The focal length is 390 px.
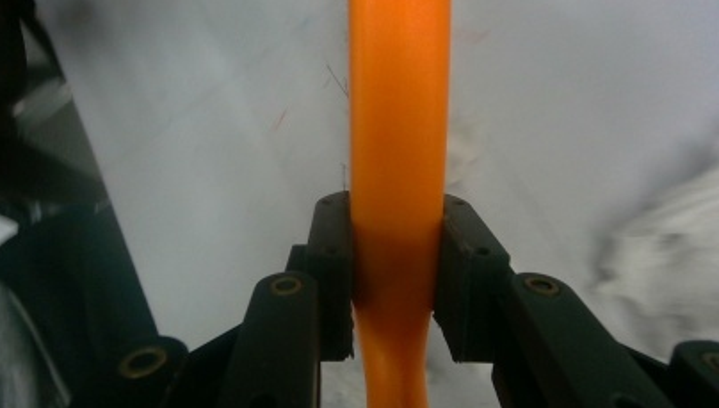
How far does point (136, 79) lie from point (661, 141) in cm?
27.4

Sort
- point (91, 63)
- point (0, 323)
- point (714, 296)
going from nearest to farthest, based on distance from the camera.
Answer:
point (714, 296) → point (91, 63) → point (0, 323)

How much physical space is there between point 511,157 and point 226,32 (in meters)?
0.170

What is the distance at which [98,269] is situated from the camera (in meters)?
0.293

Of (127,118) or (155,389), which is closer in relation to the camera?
(155,389)

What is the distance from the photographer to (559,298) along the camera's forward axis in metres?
0.068

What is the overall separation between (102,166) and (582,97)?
0.861 ft

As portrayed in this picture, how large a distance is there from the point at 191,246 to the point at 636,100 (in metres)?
0.223

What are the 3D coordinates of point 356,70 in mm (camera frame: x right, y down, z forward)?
(-1, -29, 84)

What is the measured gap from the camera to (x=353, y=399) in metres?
0.179

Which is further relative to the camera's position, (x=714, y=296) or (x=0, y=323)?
(x=0, y=323)

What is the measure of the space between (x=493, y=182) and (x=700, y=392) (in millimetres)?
124

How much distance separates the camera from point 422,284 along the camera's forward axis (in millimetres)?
92

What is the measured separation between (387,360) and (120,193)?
0.670 ft

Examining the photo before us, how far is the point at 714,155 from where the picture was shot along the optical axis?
15.1cm

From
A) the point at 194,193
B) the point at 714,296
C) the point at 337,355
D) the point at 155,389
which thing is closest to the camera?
the point at 155,389

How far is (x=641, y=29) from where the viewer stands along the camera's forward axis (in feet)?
0.532

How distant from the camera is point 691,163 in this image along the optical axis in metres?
0.153

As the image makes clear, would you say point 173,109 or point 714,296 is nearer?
point 714,296

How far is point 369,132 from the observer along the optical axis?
0.085m

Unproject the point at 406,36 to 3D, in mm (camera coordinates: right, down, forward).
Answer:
(10, -34, 79)

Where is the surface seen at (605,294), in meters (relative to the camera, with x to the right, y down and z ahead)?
(0.099, 0.037, 0.156)

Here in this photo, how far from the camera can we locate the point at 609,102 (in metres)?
0.163
